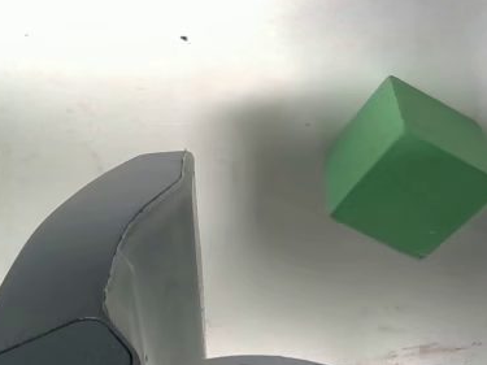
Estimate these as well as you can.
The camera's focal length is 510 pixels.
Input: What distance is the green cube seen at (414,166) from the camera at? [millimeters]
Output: 156 mm.
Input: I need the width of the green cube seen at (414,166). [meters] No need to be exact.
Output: 0.06 m.
